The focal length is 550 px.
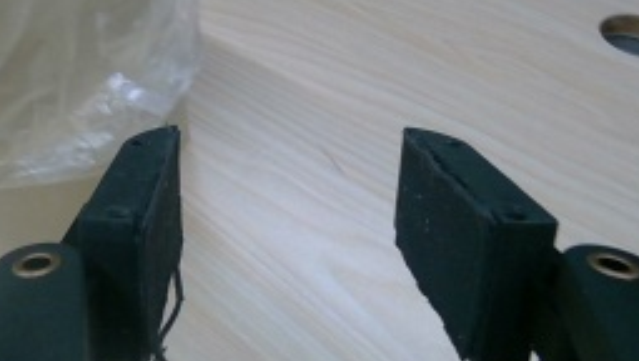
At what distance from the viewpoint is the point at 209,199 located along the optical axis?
28.4 cm

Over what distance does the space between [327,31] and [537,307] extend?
325 millimetres

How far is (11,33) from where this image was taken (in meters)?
0.168

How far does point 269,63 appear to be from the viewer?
35.5cm

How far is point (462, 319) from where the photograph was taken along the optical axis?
0.275 feet

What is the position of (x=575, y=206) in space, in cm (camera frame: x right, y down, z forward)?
(12.6, 1.2, 29.4)

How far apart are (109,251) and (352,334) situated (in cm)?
18.9

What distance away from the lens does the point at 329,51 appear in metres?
0.366

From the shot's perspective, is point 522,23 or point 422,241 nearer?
point 422,241

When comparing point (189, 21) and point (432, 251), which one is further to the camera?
point (189, 21)

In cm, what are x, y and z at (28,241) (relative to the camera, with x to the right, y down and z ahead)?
(-13.1, 2.8, 23.4)

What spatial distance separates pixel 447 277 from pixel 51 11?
6.36 inches

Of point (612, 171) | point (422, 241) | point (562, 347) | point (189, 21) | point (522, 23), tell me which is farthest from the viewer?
point (522, 23)

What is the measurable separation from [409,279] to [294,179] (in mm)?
78

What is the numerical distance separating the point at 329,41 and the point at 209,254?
0.595 ft

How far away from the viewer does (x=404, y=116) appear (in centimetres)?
33.0

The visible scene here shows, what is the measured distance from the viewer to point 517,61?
1.203 ft

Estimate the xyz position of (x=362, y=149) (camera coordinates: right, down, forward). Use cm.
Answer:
(2.3, -1.8, 31.2)

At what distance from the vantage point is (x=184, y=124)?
0.298 meters

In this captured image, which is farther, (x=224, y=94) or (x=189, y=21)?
(x=224, y=94)

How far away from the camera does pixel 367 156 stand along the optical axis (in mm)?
309

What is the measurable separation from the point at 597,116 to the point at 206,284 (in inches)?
9.58

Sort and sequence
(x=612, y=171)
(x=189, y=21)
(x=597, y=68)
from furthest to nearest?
(x=597, y=68), (x=612, y=171), (x=189, y=21)
